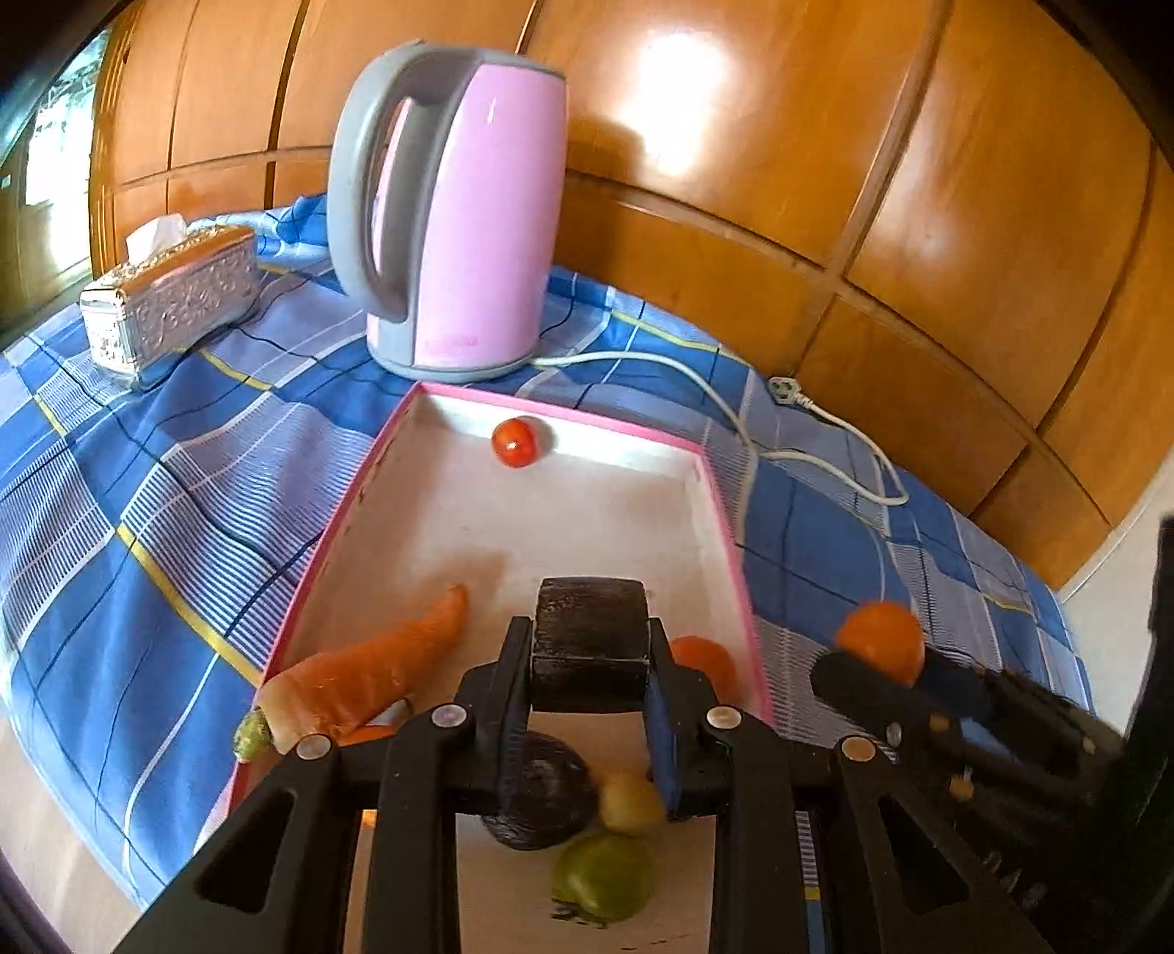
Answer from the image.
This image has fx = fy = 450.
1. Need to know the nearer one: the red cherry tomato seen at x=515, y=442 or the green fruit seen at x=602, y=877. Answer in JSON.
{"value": "green fruit"}
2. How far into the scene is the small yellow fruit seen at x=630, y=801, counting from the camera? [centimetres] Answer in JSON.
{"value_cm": 12.9}
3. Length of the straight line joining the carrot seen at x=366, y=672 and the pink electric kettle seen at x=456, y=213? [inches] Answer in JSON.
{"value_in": 9.9}
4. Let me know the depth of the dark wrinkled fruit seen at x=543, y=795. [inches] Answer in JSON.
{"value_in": 4.9}
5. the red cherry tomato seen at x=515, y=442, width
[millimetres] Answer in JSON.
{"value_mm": 27}
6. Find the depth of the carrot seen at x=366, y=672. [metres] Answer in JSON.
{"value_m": 0.128}
